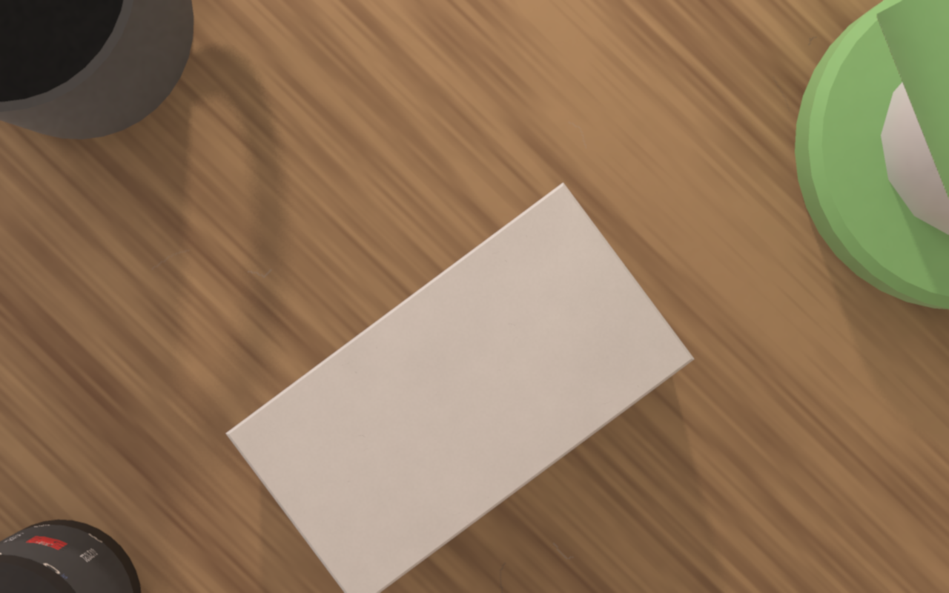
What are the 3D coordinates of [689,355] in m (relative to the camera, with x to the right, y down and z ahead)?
(0.069, 0.019, 0.581)

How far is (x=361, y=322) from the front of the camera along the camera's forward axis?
0.671 m

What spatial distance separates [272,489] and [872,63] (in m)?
0.256

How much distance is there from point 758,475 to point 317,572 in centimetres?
16.8

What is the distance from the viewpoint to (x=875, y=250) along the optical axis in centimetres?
63.6

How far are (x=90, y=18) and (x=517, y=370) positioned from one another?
0.217 meters

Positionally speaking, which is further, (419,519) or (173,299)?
(173,299)

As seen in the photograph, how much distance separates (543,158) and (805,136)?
0.314 feet

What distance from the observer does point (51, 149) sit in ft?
2.200

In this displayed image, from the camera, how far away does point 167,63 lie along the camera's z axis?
2.095ft

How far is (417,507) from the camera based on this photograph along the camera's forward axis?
1.906 ft

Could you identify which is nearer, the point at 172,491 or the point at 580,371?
the point at 580,371

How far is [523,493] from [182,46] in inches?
8.09

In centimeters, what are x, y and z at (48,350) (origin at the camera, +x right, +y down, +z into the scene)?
(-15.8, 2.0, 67.1)

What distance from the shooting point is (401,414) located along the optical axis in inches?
22.86

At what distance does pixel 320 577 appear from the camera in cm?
67.3

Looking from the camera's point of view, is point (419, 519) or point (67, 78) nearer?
point (419, 519)

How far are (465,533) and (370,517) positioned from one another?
9.8cm

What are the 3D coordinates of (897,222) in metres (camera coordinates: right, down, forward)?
(0.148, -0.026, 0.636)

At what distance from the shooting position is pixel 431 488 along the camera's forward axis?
0.581m

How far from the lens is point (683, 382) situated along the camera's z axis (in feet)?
2.204
